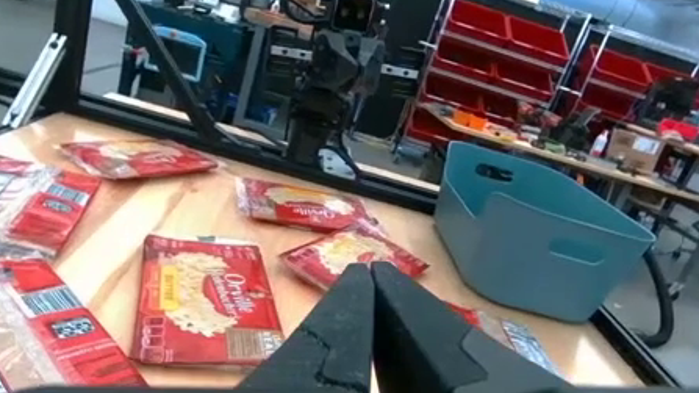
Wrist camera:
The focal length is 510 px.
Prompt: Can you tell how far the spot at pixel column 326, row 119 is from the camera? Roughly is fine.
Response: 73 cm.

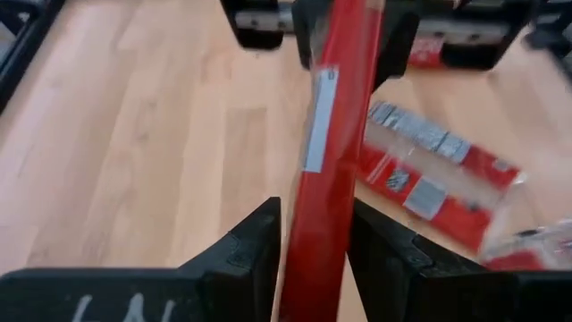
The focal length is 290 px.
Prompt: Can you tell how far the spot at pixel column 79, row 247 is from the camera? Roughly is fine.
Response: 28 cm.

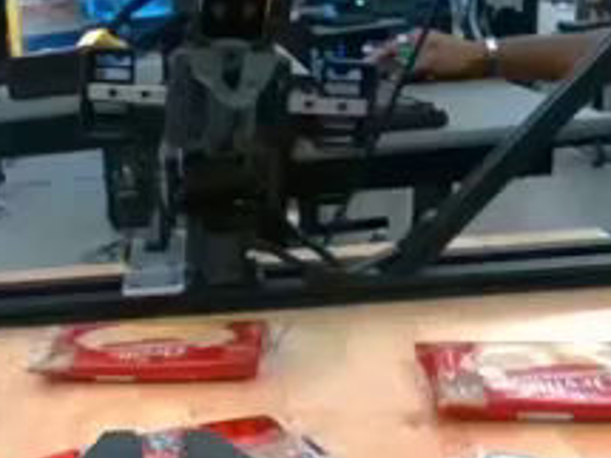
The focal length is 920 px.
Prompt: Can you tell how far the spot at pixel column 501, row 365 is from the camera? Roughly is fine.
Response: 59 cm.

